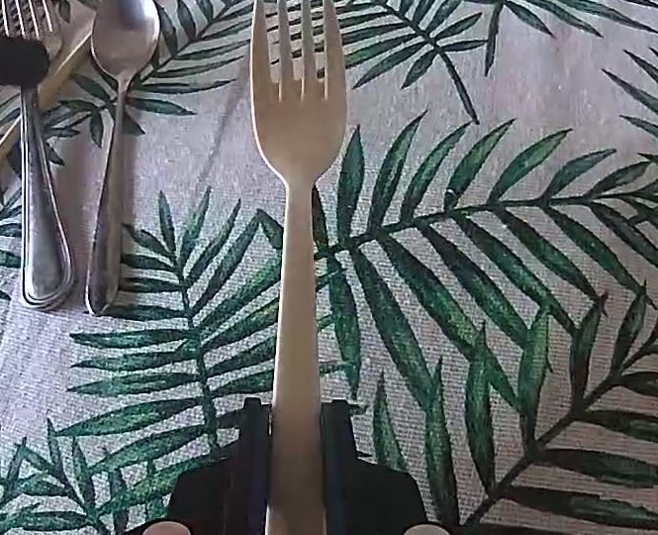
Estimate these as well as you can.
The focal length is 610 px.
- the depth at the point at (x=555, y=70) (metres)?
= 0.19
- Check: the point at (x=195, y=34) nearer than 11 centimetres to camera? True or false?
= False.
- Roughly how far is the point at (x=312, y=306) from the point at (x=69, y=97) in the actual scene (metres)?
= 0.15
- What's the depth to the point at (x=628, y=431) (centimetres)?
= 13
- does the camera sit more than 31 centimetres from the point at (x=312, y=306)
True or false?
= False.
